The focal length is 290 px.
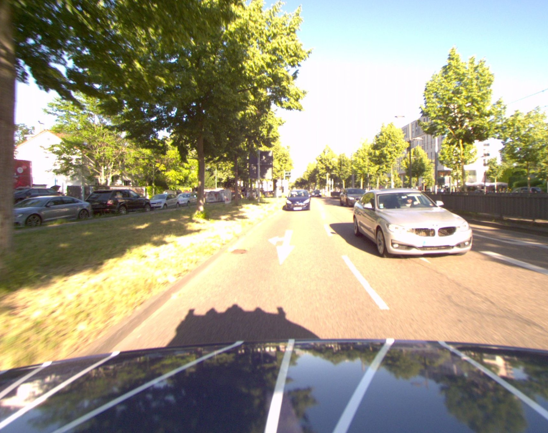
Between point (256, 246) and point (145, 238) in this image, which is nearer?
point (256, 246)

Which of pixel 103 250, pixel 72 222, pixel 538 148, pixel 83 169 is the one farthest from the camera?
pixel 83 169

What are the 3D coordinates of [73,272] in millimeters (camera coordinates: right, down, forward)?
(-3704, 1012, 5778)

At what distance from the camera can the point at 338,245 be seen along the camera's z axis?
340 inches

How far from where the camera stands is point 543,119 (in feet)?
71.6

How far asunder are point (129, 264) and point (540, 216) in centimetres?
1158

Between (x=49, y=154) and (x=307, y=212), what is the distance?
1520 inches

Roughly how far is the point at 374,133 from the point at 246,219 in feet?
48.4

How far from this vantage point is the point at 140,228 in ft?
37.7

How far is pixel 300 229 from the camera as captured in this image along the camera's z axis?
472 inches

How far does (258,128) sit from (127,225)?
7735 mm

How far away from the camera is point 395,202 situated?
350 inches

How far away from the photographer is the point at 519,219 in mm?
9557

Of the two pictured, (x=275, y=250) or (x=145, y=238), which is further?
(x=145, y=238)

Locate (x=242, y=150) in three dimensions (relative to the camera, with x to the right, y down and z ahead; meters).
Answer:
(-2.68, -5.66, 24.91)

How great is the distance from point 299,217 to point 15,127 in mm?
19904

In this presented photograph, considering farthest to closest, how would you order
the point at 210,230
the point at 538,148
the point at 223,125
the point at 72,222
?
1. the point at 538,148
2. the point at 72,222
3. the point at 223,125
4. the point at 210,230

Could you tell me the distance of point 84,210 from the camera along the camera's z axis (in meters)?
16.1

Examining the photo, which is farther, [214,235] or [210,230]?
[210,230]

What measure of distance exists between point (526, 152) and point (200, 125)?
24.9 meters

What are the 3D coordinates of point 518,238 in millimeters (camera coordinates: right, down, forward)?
(7231, 651, 8273)

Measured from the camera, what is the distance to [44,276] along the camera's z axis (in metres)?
5.65

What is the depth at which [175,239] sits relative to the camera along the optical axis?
31.0 feet
